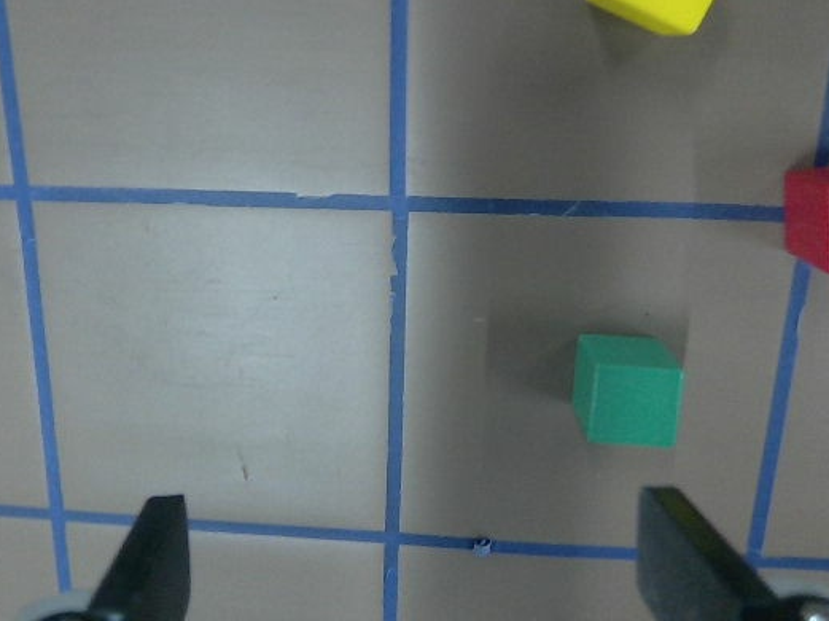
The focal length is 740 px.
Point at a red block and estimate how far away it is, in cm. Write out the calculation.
Position in the image: (817, 195)
Edge pixels: (819, 167), (819, 268)
Apparent span = 268 - 167 = 101 px
Real span ≈ 5.5 cm
Depth = focal length · real span / apparent span = 740 · 5.5 / 101 = 40.3 cm
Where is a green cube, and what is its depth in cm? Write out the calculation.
Position in the image: (629, 381)
Edge pixels: (573, 387), (681, 393)
Apparent span = √((681 - 573)² + (393 - 387)²) = 108 px
Real span ≈ 6.2 cm
Depth = focal length · real span / apparent span = 740 · 6.2 / 108 = 42.5 cm
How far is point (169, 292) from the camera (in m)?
0.477
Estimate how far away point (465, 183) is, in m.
0.442
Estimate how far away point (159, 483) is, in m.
0.514
